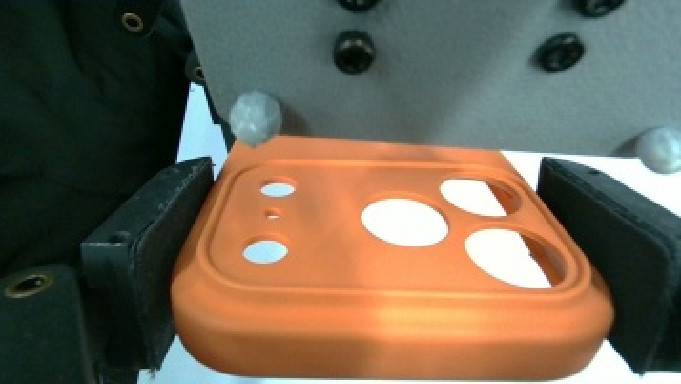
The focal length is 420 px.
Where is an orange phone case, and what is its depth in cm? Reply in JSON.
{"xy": [367, 308], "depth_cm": 6.1}
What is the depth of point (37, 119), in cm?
22.3
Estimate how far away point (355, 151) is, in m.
0.093
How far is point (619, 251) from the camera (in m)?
0.068
